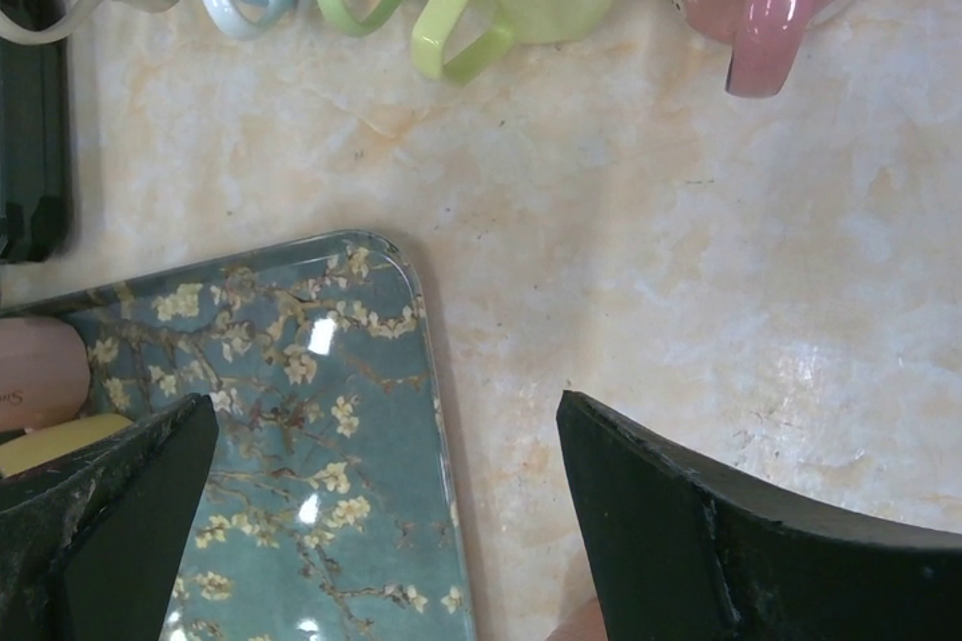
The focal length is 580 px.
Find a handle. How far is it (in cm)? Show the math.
Location: (764, 32)
Endpoints: (734, 35), (796, 54)
Apparent size = sqrt((796 - 734)^2 + (54 - 35)^2) = 65 px
True size: about 2.0 cm
Distance from the camera = focal length * true size / apparent size = 580 * 2.0 / 65 = 17.8 cm
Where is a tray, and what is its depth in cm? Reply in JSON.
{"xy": [281, 327], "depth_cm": 37.1}
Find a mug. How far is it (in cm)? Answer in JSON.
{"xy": [544, 27], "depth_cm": 26.2}
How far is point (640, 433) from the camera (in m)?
0.113
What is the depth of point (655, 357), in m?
0.293
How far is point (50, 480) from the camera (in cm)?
8.8
